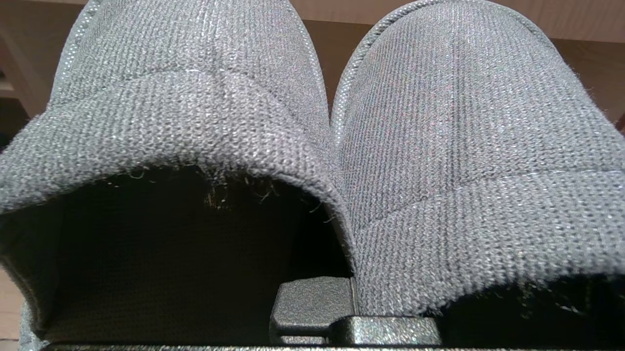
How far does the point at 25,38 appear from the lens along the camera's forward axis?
594 millimetres

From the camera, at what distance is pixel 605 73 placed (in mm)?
634

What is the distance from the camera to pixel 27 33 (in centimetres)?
59.7

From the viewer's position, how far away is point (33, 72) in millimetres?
621
